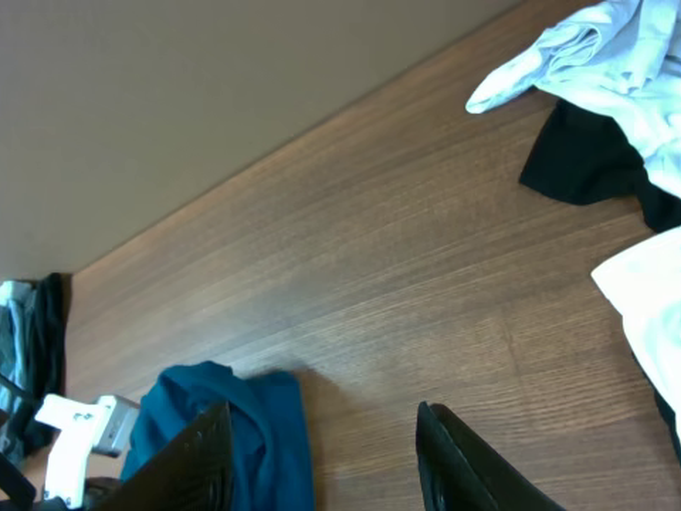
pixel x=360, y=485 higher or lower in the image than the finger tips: Lower
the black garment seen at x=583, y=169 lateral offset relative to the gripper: Right 20 cm
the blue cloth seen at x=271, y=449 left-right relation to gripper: Left
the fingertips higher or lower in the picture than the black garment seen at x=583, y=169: Lower
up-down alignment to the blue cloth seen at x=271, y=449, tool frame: Down 25 cm
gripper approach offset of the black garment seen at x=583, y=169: 29 cm
